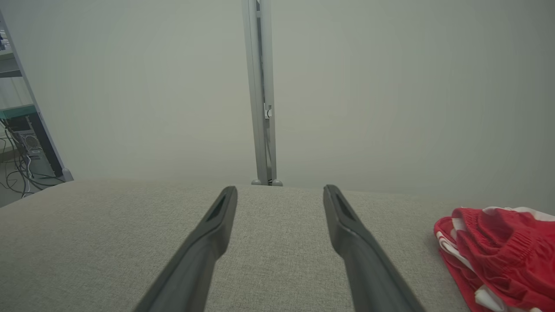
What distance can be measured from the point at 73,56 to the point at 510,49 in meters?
1.34

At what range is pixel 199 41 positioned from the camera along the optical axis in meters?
0.65

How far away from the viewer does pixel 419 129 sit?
60.6 cm

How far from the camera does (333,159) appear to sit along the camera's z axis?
696mm

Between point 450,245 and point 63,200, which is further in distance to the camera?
point 63,200

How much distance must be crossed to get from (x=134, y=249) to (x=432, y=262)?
383mm

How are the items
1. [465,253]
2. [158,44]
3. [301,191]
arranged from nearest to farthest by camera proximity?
1. [465,253]
2. [301,191]
3. [158,44]

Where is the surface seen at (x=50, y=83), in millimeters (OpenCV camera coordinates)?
(-912, -356, 814)

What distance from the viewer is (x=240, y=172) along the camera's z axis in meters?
0.79

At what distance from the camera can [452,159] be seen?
0.61 metres

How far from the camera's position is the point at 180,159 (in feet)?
2.68

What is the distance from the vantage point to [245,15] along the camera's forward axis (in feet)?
1.96

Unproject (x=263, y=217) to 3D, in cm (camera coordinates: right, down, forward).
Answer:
(-2.3, 7.3, 34.3)

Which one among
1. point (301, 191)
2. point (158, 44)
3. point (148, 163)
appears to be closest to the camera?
point (301, 191)

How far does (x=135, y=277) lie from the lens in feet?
0.80

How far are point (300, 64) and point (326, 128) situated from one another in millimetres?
200

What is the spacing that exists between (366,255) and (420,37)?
67.4 centimetres

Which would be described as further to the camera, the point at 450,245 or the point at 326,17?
the point at 326,17

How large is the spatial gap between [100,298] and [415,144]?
750 mm

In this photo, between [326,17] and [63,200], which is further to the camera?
[326,17]

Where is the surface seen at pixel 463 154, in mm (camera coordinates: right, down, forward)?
(535, -50, 601)

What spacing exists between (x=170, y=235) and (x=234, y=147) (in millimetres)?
479

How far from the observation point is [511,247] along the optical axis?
189 mm
